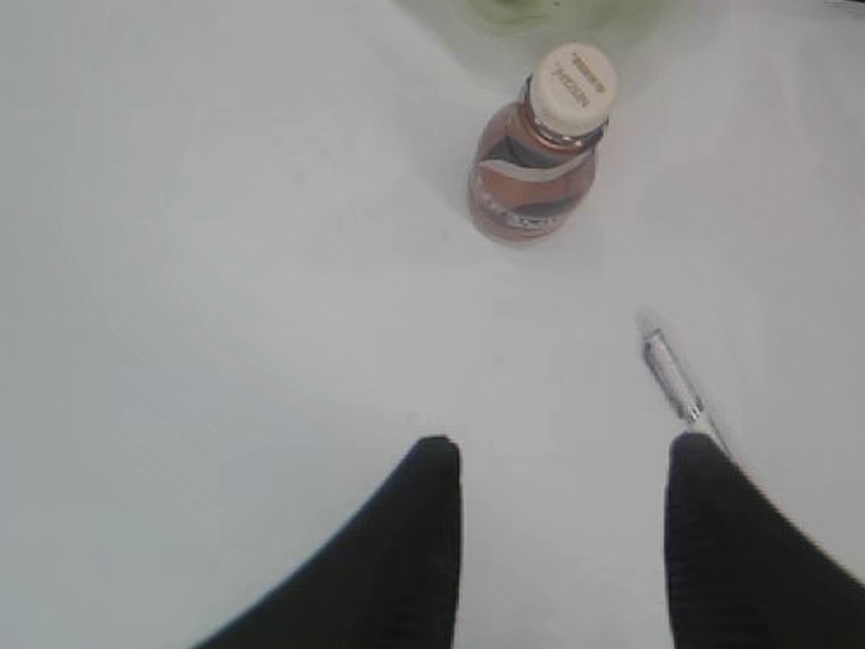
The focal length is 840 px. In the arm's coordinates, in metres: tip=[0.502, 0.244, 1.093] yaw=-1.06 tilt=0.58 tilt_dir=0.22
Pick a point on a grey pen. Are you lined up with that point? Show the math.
Grey pen: pixel (661, 360)
Going straight down, the gripper lands at: (440, 446)
Gap right in the picture ≈ 0.118 m
Gap up in the picture ≈ 0.047 m
Picture right, in the arm's axes = (cos(yaw), sin(yaw)) = (cos(-1.06), sin(-1.06)) = (0.489, -0.872)
Picture up, in the arm's axes = (-sin(yaw), cos(yaw)) = (0.872, 0.489)
Move = gap right × picture right + gap up × picture up = 0.118 × (0.489, -0.872) + 0.047 × (0.872, 0.489) = (0.099, -0.080) m
Goal = tip + move = (0.502, 0.244) + (0.099, -0.080) = (0.601, 0.164) m
Distance to move = √(0.099² + (-0.080)²) = 0.127 m
Lined up (within 0.02 m)? 0.127 ≥ 0.02, so no
